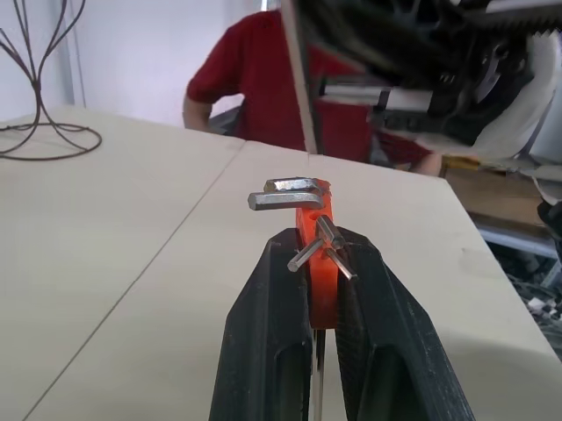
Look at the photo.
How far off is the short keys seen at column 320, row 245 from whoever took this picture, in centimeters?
7.6

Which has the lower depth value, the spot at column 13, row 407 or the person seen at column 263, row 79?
spot at column 13, row 407

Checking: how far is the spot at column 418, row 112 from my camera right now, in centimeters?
12.6

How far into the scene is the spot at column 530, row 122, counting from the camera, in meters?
0.134

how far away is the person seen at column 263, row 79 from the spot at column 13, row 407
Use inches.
29.9

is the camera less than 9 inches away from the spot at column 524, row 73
yes

